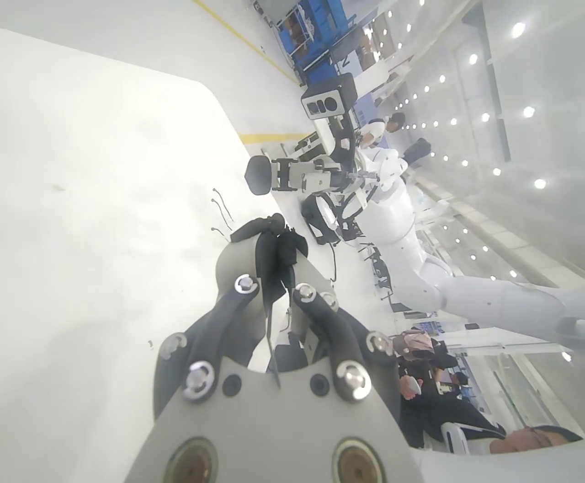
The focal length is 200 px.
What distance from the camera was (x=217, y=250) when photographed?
15.79 inches

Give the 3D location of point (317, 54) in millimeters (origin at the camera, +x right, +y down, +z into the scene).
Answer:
(866, -4432, 4883)

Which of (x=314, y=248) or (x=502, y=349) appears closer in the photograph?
(x=314, y=248)

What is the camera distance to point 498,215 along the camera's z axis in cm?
471.9

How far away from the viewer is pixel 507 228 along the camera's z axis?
4.586 metres

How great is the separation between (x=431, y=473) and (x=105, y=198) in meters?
0.533

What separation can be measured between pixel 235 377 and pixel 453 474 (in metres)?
0.364

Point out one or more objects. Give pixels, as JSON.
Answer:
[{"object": "black zip tie", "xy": [270, 329]}]

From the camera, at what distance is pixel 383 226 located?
1.336 feet

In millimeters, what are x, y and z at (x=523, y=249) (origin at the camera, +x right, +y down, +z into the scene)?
(4894, 204, 4124)

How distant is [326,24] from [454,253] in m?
6.130

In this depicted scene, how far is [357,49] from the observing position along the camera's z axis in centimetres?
489.9

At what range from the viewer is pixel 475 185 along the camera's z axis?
504.1cm

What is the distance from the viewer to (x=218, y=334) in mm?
72

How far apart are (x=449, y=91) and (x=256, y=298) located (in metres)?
7.369

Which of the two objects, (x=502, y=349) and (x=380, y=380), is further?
(x=502, y=349)

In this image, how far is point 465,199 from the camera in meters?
5.414

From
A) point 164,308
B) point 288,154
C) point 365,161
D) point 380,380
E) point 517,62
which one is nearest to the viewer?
point 380,380
